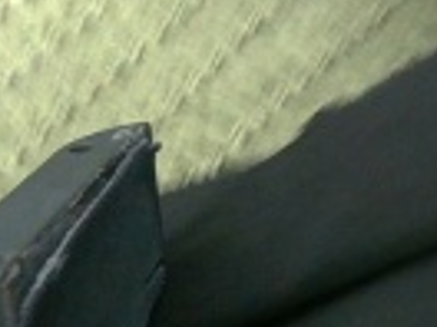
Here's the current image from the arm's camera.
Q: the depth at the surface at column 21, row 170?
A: 25.8 centimeters.
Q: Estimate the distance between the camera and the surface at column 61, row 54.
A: 27.0 centimeters.
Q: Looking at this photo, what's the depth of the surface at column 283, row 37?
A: 25.7 centimeters.
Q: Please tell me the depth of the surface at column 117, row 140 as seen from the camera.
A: 9.8 centimeters.
